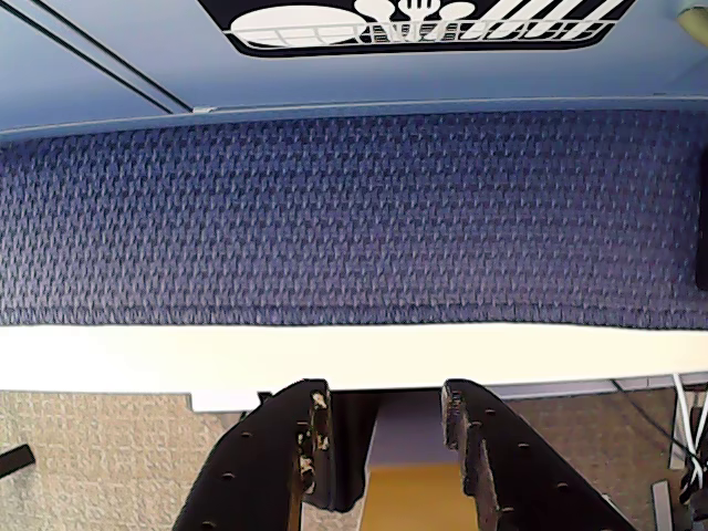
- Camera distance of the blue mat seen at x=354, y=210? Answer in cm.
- 29.1 centimeters
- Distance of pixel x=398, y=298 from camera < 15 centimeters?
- nope
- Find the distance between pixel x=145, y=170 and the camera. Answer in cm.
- 29.6 centimeters
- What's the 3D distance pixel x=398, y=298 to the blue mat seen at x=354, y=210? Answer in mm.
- 39 millimeters
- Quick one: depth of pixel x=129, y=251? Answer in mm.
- 298 millimeters
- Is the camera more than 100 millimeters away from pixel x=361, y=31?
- yep
